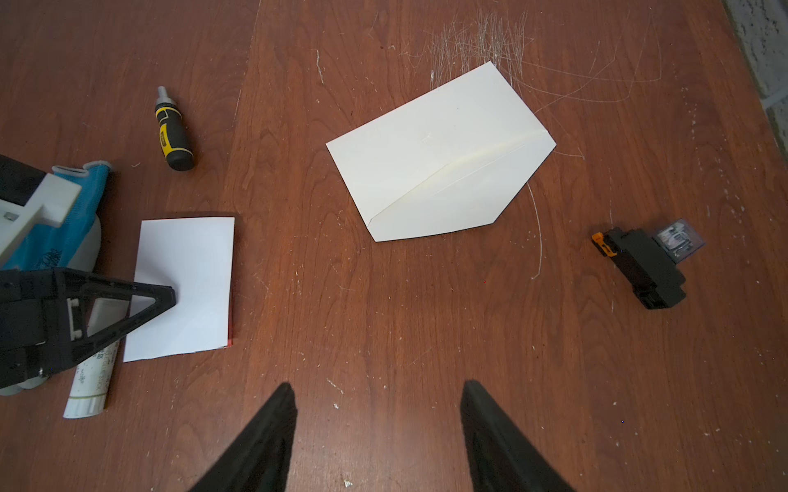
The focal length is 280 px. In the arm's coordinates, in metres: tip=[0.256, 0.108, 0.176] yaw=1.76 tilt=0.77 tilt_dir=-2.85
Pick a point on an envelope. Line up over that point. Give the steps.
Envelope: pixel (439, 162)
Spot straight below the gripper: (392, 355)
Gap right in the image ≈ 0.055 m
Gap up in the image ≈ 0.184 m
Image right, in the arm's axes = (cos(yaw), sin(yaw)) = (cos(1.76), sin(1.76)) = (-0.188, 0.982)
Image up, in the arm's axes = (-sin(yaw), cos(yaw)) = (-0.982, -0.188)
Move = gap right × image right + gap up × image up = 0.055 × (-0.188, 0.982) + 0.184 × (-0.982, -0.188) = (-0.191, 0.019) m
Target = tip + move = (0.256, 0.108) + (-0.191, 0.019) = (0.065, 0.127) m
Distance to move = √((-0.191)² + 0.019²) = 0.192 m
Lined up already (within 0.02 m)? 0.192 ≥ 0.02, so no
